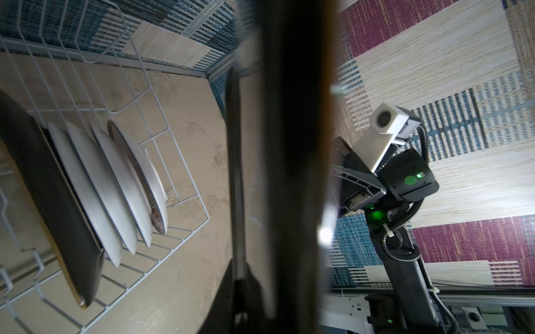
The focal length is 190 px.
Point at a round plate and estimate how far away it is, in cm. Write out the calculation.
Pixel: (142, 162)
Edge pixels: (122, 131), (167, 225)
Apparent span = √((167 - 122)² + (225 - 131)²) = 104 px
Real span ≈ 14.2 cm
Distance = focal length × real span / apparent span = 190 × 14.2 / 104 = 25.9 cm
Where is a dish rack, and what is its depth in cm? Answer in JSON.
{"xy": [71, 54], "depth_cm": 37.8}
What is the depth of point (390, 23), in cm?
52.5
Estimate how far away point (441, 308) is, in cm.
37.5
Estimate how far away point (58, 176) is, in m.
0.166
